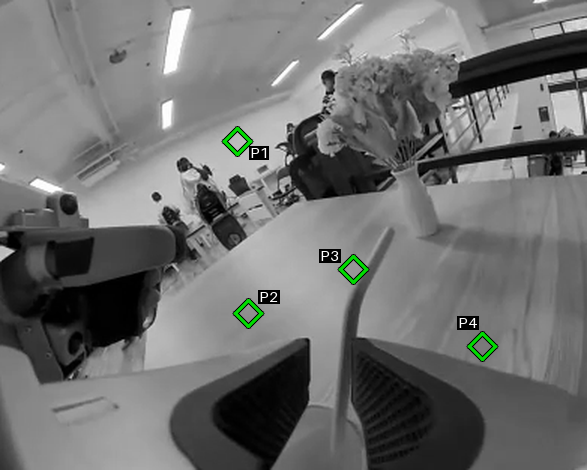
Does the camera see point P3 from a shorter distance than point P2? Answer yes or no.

Yes

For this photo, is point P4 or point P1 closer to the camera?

Comparing how far point P4 and point P1 are from the camera, the nearer is point P4.

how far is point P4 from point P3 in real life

The vector from point P3 to point P4 has a length of 260 millimetres.

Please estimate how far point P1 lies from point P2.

The straight-line distance between point P1 and point P2 is 5625 millimetres.

